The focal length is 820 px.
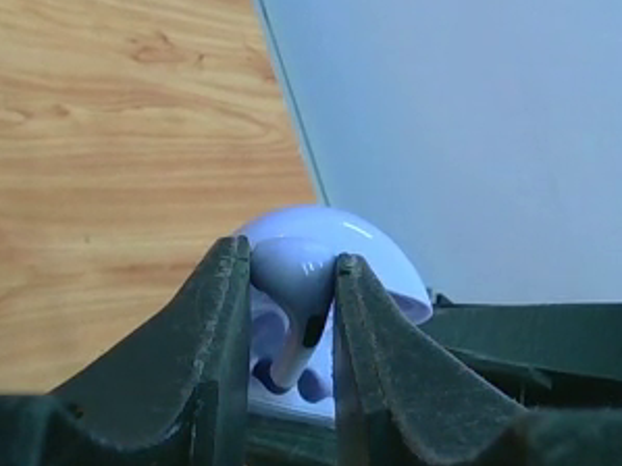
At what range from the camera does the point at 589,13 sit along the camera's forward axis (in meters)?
0.682

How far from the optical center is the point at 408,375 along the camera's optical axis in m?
0.091

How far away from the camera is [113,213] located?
1.743 feet

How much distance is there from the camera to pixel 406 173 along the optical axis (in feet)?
2.585

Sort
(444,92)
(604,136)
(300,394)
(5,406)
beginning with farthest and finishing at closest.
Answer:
(444,92)
(604,136)
(300,394)
(5,406)

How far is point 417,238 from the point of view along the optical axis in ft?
2.582

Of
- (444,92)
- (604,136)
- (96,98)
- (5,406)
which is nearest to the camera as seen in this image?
(5,406)

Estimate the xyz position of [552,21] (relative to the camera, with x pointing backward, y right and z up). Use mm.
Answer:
(-701, 211, 185)

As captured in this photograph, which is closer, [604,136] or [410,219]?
[604,136]

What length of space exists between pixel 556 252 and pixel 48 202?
435mm

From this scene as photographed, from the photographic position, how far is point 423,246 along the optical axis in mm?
785

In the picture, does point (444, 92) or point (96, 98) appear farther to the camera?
point (444, 92)

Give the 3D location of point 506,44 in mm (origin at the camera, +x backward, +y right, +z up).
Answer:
(-725, 176, 170)

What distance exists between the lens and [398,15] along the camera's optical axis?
783mm

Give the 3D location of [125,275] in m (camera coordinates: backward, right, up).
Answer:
(-0.521, -0.118, -0.027)

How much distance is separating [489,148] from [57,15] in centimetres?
39.5

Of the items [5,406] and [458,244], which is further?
[458,244]

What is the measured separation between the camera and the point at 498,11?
0.727 meters

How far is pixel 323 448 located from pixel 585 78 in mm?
589

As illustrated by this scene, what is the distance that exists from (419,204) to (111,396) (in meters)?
0.713

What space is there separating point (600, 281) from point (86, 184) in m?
0.432

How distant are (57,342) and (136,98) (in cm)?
20.2

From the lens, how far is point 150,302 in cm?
53.1
